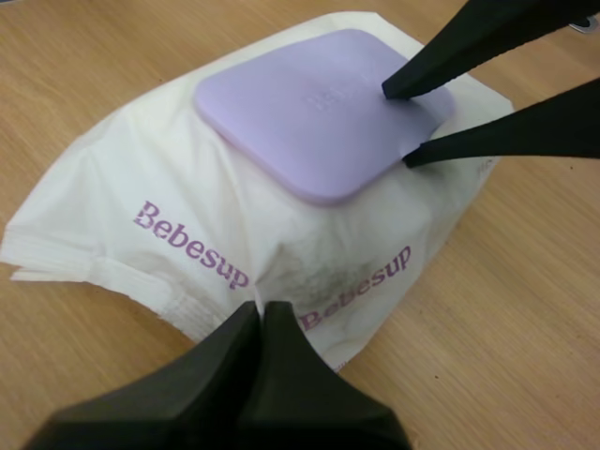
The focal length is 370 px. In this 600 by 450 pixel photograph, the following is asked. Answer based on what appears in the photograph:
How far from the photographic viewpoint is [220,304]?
121 millimetres

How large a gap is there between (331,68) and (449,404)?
16.0cm

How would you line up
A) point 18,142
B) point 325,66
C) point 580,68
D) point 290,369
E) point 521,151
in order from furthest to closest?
point 580,68
point 18,142
point 325,66
point 521,151
point 290,369

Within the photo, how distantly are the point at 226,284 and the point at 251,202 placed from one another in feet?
0.094

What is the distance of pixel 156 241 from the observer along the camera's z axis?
12.3 cm

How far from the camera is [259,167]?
4.73 inches

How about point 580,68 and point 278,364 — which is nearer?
point 278,364

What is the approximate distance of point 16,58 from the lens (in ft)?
0.676

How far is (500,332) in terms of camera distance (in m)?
0.195

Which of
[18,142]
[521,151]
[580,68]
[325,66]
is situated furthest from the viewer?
[580,68]

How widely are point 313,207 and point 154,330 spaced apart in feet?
0.296

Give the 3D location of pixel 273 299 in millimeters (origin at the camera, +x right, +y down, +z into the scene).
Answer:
(-11, 25, 120)

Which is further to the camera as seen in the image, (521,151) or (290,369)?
(521,151)

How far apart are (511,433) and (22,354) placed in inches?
8.34

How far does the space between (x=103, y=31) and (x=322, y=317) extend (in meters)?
0.234

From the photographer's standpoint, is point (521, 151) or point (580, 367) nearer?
point (521, 151)

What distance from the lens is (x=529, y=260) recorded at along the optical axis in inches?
8.94

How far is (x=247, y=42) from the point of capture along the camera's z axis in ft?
0.872

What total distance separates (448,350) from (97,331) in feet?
0.530

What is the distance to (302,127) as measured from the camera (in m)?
0.128

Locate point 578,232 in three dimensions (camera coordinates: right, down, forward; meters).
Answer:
(0.190, 0.006, 0.252)

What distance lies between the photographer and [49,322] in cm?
14.5

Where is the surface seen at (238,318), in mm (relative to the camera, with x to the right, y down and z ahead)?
(-20, 28, 107)
